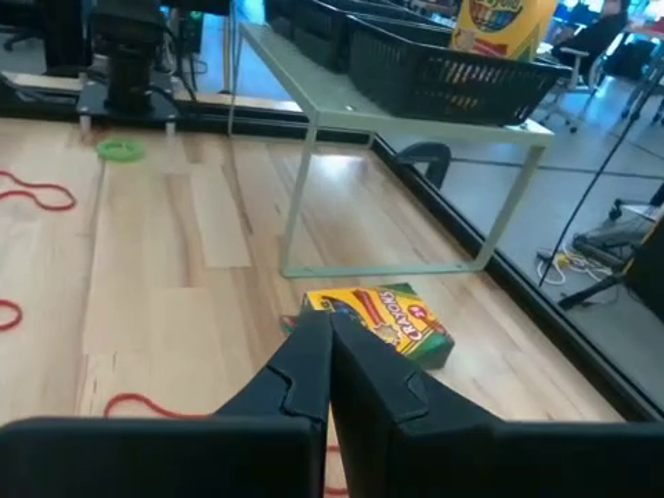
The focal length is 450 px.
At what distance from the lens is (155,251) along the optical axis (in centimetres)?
38.8

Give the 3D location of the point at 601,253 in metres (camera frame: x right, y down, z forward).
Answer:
(1.416, 0.026, 2.491)

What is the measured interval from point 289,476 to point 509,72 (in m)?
0.381

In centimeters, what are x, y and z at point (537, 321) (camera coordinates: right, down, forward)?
(19.1, 6.8, 43.6)

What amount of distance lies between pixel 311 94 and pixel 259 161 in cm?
25.3

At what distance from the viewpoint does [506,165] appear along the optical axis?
3.560 m

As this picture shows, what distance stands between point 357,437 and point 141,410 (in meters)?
0.229

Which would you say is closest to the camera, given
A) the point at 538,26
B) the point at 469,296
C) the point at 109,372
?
the point at 109,372

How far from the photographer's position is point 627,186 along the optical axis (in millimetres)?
3598

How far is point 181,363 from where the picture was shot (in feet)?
0.977

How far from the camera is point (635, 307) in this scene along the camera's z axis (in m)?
2.176

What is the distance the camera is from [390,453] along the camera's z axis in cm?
6.1

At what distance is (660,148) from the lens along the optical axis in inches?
172.55

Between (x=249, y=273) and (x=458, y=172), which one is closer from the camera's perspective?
(x=249, y=273)

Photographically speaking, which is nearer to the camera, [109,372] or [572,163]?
[109,372]

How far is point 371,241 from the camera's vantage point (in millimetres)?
492

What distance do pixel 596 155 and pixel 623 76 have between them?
4.485 feet
